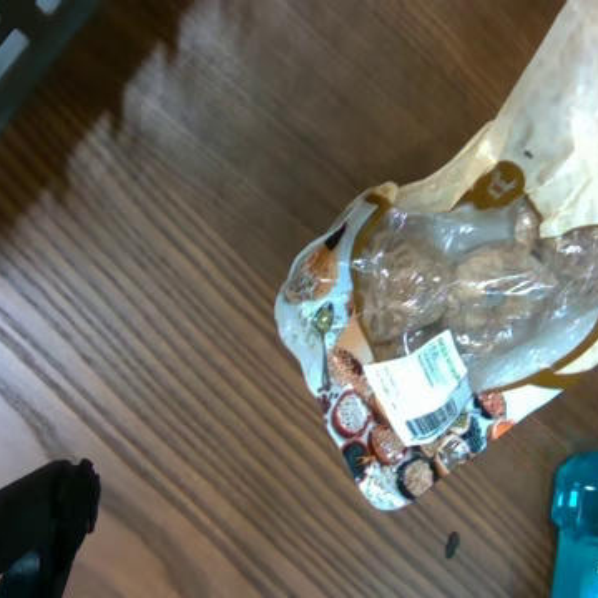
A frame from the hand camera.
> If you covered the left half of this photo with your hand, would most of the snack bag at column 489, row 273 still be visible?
Yes
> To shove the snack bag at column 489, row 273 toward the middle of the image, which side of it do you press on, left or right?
Right
